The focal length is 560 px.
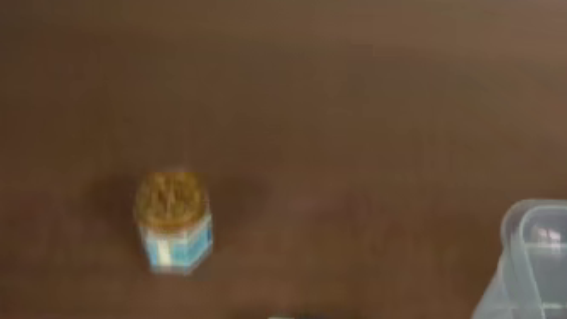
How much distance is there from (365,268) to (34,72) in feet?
0.970

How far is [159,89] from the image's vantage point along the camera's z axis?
0.445 meters

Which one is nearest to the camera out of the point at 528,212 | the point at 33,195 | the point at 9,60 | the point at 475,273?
the point at 528,212

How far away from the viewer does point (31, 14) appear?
19.49 inches

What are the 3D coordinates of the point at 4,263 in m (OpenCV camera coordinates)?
(-0.160, 0.060, 0.342)

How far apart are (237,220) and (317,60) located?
178 millimetres

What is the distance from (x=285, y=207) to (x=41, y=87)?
21.1cm

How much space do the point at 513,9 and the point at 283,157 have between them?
0.324 meters

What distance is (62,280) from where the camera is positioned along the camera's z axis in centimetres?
33.6

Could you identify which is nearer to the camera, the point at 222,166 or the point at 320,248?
the point at 320,248

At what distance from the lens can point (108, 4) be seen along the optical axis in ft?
1.678

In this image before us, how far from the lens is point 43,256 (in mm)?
346

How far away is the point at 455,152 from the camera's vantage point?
1.371 ft

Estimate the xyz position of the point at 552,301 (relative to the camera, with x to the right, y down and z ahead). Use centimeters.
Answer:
(16.8, 8.9, 32.9)

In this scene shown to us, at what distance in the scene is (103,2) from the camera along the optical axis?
20.20 inches

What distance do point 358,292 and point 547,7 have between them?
408mm

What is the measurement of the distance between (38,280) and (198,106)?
166mm

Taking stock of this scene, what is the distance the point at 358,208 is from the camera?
379 millimetres

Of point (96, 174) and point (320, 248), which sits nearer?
point (320, 248)

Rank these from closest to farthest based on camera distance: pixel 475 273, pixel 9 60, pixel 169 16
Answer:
pixel 475 273 → pixel 9 60 → pixel 169 16

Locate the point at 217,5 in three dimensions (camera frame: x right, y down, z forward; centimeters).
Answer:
(-6.0, -14.2, 52.1)

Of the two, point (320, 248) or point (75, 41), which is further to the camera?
point (75, 41)

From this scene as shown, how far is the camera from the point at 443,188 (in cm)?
39.4
